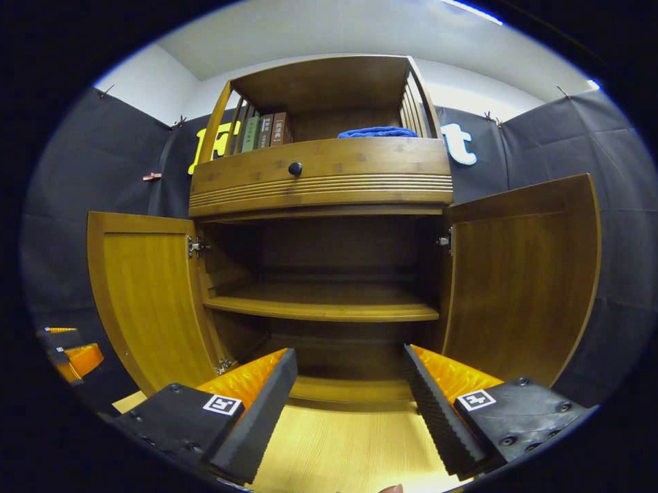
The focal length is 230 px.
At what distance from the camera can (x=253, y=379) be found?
0.085m

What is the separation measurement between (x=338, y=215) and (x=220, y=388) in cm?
12.6

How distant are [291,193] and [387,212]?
59 millimetres

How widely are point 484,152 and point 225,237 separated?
441 mm

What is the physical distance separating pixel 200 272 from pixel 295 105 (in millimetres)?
255

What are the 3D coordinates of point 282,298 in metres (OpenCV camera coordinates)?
(-0.041, 0.051, 0.184)

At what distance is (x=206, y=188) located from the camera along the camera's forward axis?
5.50 inches

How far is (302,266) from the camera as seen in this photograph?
0.883ft

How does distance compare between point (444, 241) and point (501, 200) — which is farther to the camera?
point (444, 241)

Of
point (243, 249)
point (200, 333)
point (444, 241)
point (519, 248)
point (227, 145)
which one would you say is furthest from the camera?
point (243, 249)

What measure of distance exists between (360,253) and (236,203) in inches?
6.52

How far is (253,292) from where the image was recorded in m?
0.204

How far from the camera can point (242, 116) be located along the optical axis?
21.0 centimetres

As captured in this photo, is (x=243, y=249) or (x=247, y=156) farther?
(x=243, y=249)

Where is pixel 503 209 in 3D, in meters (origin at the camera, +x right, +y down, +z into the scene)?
(0.067, -0.017, 0.065)

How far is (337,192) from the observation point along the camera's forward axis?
0.410 feet

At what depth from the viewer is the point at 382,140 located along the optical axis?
12.1cm

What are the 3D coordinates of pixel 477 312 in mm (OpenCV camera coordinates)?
(70, 36, 83)

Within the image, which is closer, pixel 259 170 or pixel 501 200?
pixel 501 200

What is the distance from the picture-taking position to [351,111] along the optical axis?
0.838 feet

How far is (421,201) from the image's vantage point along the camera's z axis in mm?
117

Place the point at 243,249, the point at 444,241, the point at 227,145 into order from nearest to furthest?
1. the point at 444,241
2. the point at 227,145
3. the point at 243,249

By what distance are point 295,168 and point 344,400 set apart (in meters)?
0.223
